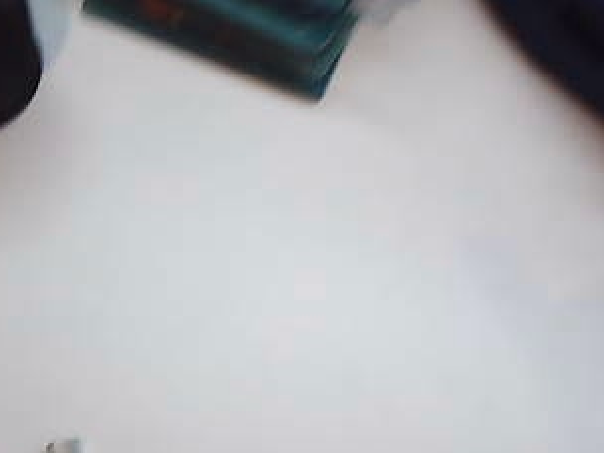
Say how far the spot at <545, 54> is from the spot at <396, 398>. (in m) Just the number.
=> 0.203
Give me the depth of the spot at <211, 72>. (in m) Just the number.
=> 0.458
Compute the norm of the vector from the spot at <211, 72> to the spot at <193, 418>. (in m) Just the number.
=> 0.176
farther from camera: the spot at <10, 436> or the spot at <545, 54>?
=> spot at <545, 54>
From the camera, how far is the spot at <396, 398> (m)? Just the number.
=> 0.397
Estimate the distance that separates the spot at <193, 263> and the spot at <20, 54>. (in m) Just the number.
=> 0.121
